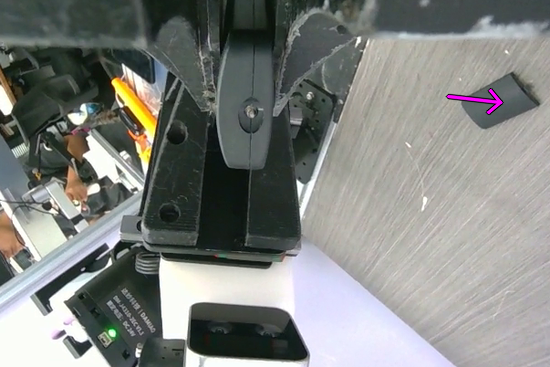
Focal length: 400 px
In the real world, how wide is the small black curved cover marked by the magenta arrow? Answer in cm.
around 3.9 cm

